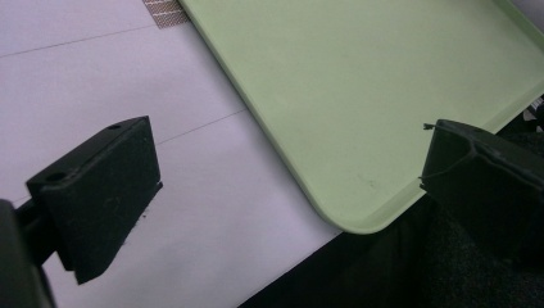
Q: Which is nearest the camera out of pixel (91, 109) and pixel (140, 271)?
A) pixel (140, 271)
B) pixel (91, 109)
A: A)
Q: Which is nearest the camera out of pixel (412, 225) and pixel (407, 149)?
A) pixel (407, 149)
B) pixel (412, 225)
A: A)
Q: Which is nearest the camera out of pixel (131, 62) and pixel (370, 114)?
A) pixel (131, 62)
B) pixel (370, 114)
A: A)
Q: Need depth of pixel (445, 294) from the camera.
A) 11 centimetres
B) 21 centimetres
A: B)
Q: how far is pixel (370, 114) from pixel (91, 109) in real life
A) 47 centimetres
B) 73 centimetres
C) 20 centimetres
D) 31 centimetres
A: C)
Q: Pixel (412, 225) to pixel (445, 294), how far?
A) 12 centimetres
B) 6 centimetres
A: B)
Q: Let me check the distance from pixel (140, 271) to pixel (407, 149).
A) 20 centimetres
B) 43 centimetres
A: A)
